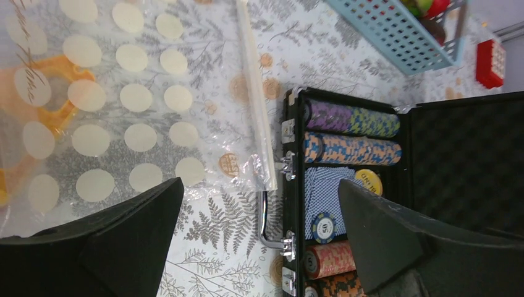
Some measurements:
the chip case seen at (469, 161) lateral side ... Right
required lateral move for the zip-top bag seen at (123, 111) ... Left
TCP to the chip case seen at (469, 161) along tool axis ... 15.6 cm
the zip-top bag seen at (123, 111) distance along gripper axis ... 12.2 cm
